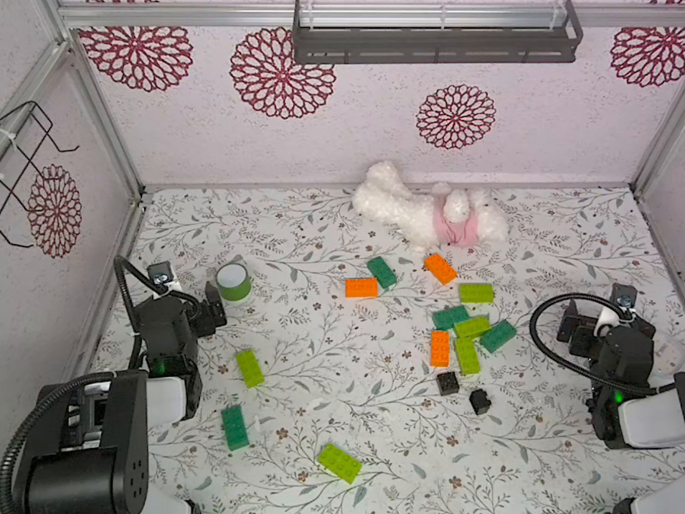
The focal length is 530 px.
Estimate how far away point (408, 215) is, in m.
1.055
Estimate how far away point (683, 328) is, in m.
1.003
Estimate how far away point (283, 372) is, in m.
0.950
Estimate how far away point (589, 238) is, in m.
1.147
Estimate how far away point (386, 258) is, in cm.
110.7
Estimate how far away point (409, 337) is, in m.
0.996
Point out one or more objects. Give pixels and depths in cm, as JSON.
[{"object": "white pink plush toy", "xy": [440, 216], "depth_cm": 104.7}]
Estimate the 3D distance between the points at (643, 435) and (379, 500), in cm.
39.0
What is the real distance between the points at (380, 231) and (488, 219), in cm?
23.2
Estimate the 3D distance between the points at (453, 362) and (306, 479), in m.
0.321
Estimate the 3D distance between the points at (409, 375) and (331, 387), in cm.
14.1
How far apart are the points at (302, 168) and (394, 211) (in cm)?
30.4
